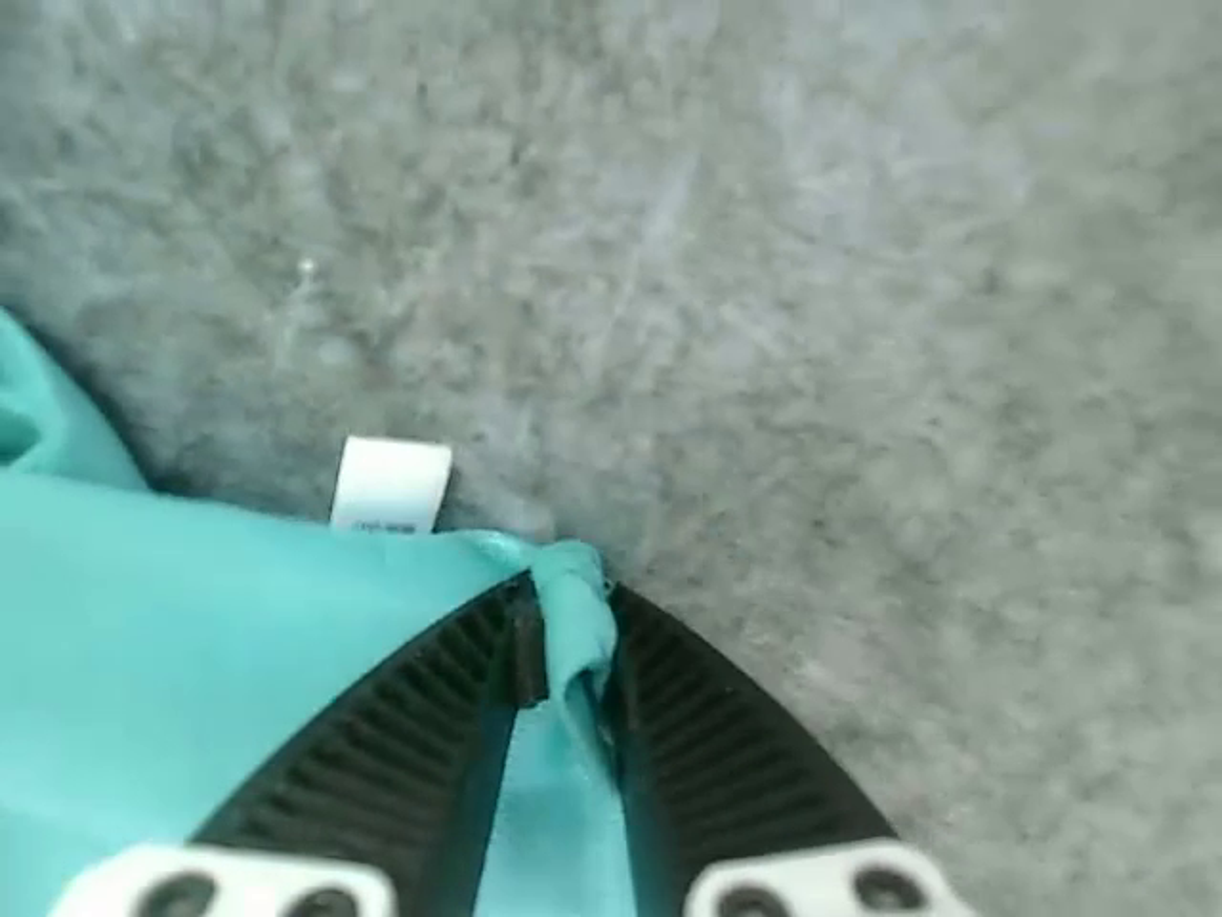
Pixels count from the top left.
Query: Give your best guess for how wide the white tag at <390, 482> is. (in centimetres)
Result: I'd estimate 1.5 cm.
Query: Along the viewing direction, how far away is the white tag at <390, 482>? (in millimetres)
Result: Close to 117 mm.
